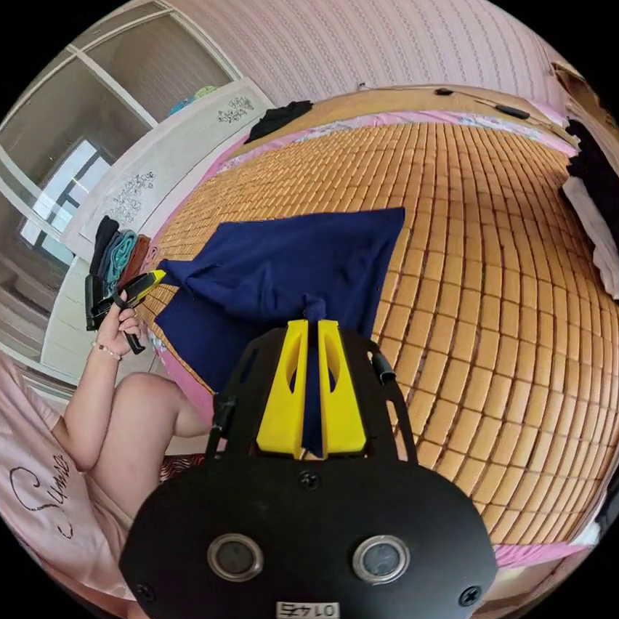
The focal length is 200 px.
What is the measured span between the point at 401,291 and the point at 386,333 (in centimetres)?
5.8

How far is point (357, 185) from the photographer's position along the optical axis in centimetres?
39.3

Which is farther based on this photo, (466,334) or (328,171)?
(328,171)

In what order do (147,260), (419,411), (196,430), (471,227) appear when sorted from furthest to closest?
(147,260) → (196,430) → (471,227) → (419,411)

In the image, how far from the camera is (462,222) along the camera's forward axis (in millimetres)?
245

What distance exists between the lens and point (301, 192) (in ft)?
1.556

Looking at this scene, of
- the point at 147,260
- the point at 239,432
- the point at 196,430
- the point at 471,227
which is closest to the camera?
the point at 239,432

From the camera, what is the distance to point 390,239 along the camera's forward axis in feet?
0.891

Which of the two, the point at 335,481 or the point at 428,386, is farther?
the point at 428,386

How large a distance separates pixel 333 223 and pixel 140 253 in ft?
3.228

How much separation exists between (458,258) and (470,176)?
23.4 centimetres

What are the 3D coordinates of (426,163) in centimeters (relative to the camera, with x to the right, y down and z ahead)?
(25.3, -32.5, 34.0)

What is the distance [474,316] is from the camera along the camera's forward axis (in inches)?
7.31

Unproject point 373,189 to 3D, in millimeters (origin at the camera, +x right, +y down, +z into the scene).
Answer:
(128, -244, 362)

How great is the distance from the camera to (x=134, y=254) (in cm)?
75.0

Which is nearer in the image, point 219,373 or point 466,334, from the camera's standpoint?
point 466,334

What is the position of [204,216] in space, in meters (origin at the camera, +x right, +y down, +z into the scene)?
(-0.429, -0.387, 0.731)

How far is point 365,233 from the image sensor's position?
293 mm

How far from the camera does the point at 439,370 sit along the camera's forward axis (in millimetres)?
181

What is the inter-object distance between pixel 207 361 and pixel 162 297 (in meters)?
0.405

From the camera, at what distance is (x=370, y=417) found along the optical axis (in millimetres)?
64

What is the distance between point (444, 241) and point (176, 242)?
3.106 feet

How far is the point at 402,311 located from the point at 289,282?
0.550 ft
